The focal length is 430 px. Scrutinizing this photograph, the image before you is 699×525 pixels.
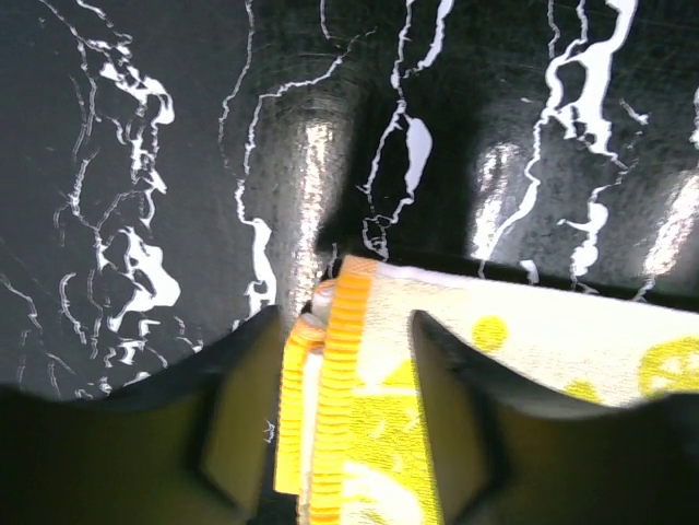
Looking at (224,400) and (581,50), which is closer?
(224,400)

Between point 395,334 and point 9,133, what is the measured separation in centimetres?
18.0

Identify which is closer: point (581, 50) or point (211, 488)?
point (211, 488)

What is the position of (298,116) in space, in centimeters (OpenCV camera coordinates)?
(-1.9, -5.5, 15.6)

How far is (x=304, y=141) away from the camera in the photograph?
159 mm

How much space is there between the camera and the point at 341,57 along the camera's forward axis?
0.15m

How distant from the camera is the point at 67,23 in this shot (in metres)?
0.15

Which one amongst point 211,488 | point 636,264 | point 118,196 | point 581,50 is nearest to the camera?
point 211,488

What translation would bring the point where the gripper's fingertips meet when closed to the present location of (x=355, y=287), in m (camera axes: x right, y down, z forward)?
(0.004, -0.012, 0.009)

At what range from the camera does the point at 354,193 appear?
164 mm

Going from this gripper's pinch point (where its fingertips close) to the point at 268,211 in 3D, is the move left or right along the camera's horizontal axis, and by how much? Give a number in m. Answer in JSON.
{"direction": "left", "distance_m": 0.032}

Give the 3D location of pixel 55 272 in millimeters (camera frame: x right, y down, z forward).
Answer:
(-142, 3, 201)

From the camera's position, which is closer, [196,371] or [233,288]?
[196,371]

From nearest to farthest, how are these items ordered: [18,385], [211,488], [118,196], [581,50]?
[211,488], [581,50], [118,196], [18,385]

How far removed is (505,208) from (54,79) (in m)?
0.18

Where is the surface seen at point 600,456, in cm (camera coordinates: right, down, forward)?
(2.7, 2.0, 4.5)

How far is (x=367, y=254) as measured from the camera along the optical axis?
0.17 meters

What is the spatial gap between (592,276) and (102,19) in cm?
20.5

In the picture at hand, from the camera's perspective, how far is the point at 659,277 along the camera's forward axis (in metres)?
0.16

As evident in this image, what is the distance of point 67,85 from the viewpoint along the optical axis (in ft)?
0.54

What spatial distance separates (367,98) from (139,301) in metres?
0.14

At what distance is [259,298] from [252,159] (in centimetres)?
6.1

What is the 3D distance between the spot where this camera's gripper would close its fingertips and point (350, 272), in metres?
0.02

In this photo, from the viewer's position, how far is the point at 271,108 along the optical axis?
156 millimetres

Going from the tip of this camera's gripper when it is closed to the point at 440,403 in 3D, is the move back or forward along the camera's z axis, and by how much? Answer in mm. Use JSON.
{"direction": "back", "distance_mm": 43}

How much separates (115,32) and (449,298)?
0.16 metres

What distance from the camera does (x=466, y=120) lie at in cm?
14.7
